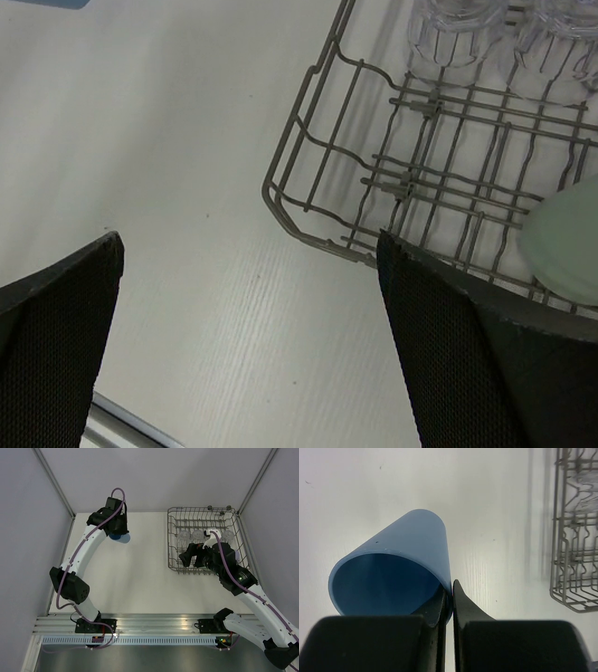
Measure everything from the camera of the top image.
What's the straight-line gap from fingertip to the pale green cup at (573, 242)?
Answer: 22 cm
